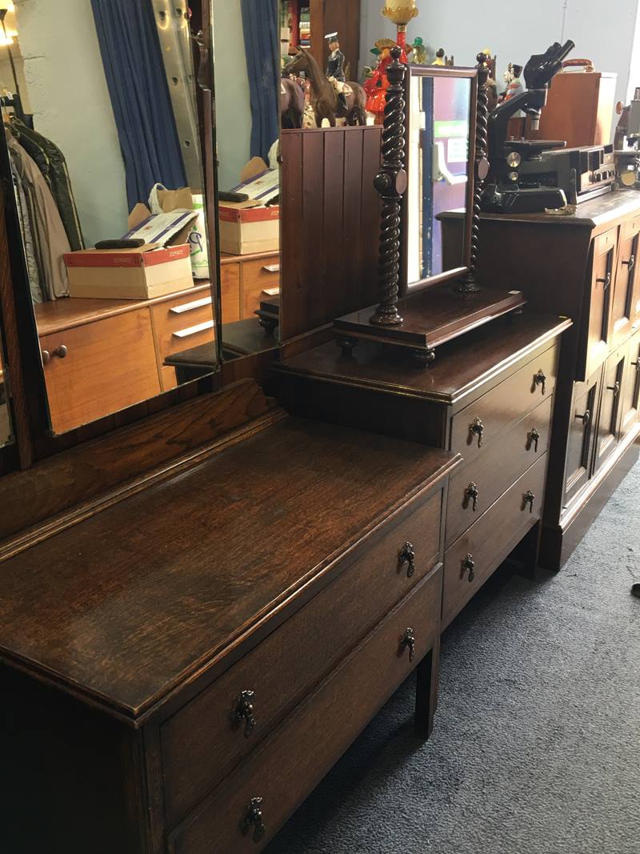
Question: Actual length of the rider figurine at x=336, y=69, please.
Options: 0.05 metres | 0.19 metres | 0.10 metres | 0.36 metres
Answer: 0.19 metres

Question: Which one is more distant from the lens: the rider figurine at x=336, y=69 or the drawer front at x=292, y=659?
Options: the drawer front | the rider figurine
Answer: the rider figurine

